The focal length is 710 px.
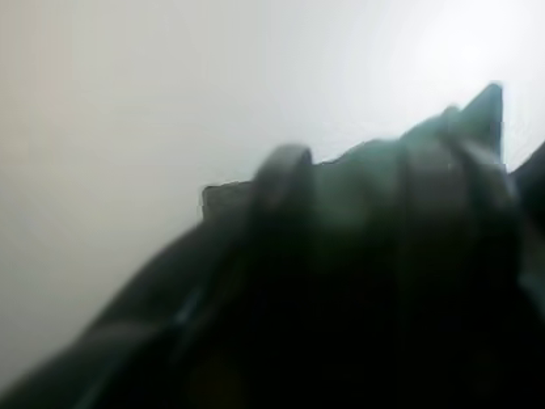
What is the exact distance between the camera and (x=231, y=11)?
372 mm

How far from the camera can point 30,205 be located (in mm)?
290

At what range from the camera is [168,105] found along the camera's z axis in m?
0.331

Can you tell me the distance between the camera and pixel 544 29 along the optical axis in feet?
1.374

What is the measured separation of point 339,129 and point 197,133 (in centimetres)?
6.7

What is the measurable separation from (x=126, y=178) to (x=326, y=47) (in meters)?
0.131

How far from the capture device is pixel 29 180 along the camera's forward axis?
0.296 metres

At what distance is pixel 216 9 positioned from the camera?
14.58 inches

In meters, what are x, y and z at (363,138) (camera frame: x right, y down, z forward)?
(0.045, -0.032, 0.341)

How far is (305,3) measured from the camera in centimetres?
38.6

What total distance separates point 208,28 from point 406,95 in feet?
0.341

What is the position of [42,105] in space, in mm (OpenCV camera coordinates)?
(-94, -41, 318)

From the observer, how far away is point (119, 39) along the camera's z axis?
34.6cm

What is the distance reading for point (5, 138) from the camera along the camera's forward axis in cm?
30.5

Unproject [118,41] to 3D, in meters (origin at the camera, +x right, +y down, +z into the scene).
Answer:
(-0.069, -0.075, 0.346)
